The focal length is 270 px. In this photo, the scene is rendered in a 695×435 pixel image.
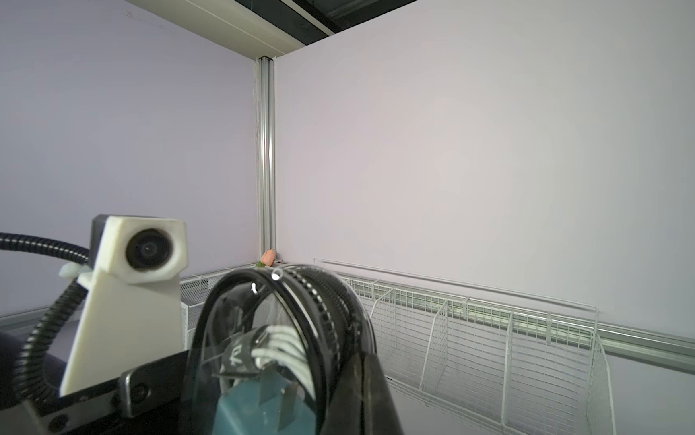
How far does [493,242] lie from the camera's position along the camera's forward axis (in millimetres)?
452

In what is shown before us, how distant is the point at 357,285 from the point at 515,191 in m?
0.367

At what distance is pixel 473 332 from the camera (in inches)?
19.12

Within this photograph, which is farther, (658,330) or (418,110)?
(418,110)

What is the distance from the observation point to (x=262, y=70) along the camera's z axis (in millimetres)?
770

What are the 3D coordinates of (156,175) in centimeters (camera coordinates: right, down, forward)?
(-41.5, -8.5, 60.7)

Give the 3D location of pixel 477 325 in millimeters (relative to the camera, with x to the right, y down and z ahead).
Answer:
(236, 182, 480)

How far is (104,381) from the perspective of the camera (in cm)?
11.7

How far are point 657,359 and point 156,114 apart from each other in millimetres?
934

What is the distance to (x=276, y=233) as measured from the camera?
2.641 ft

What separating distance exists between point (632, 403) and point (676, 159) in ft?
1.016

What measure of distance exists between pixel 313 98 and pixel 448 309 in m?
0.553

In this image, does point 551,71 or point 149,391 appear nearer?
point 149,391

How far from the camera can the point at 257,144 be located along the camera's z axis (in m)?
0.793

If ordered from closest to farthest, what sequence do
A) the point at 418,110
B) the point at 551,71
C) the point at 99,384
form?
1. the point at 99,384
2. the point at 551,71
3. the point at 418,110

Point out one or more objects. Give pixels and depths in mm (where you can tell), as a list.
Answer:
- coiled white cable [281, 343]
- teal charger block [258, 427]: 84 mm

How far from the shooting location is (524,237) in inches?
16.66

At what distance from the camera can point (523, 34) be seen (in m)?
0.415
